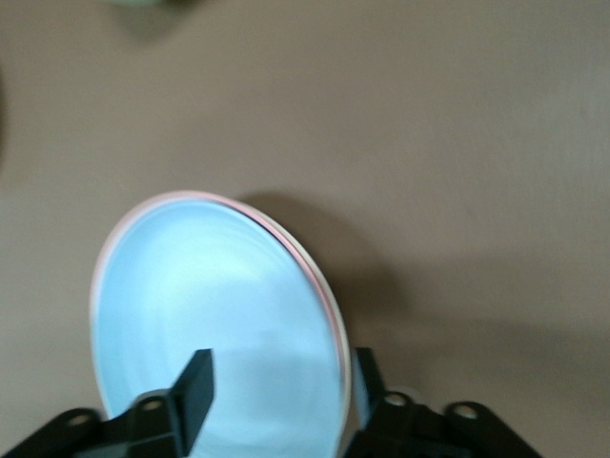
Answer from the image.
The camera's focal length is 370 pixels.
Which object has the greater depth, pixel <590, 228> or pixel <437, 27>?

pixel <437, 27>

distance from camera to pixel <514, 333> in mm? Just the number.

176

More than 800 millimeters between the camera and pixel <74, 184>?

nope

